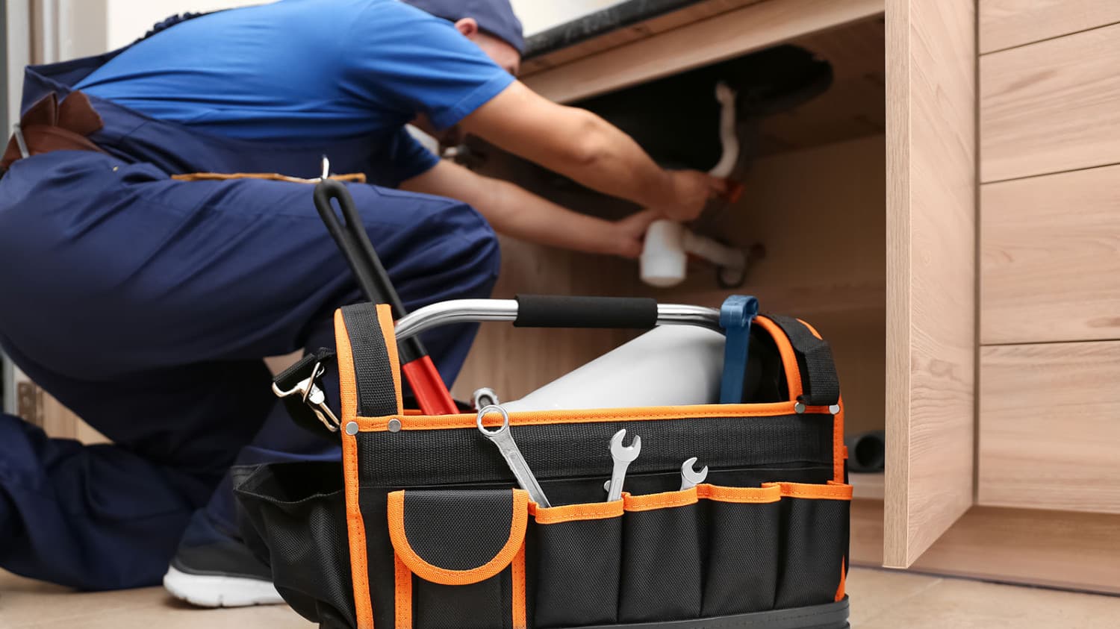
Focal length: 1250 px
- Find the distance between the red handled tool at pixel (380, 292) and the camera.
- 1127mm
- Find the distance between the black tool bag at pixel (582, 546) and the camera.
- 956mm
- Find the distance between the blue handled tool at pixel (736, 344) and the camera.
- 1104mm
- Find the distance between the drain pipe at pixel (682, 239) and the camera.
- 1817mm
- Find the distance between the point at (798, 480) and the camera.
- 1043mm
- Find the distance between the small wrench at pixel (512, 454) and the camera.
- 954mm
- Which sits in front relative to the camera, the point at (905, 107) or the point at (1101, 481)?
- The point at (905, 107)
